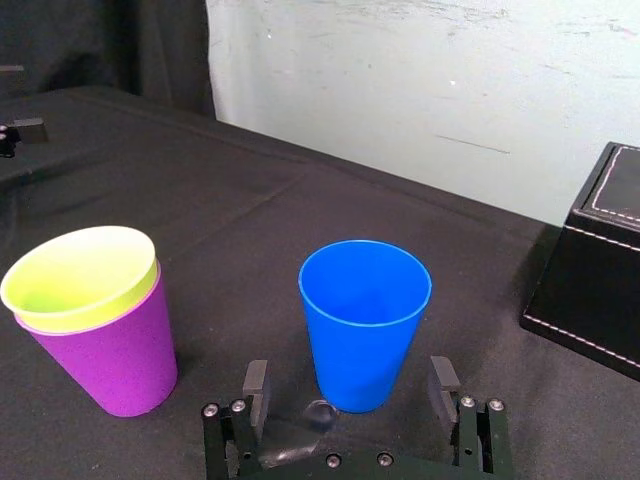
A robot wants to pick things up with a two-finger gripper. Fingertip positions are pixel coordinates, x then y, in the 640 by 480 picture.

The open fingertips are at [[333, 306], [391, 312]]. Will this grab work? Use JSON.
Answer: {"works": false, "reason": "too_narrow"}

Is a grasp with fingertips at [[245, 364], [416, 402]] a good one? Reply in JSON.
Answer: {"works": false, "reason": "slips"}

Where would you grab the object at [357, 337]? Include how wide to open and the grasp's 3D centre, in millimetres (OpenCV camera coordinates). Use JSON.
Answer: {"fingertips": [[282, 310], [442, 326]], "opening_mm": 84, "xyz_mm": [20, 38, 206]}

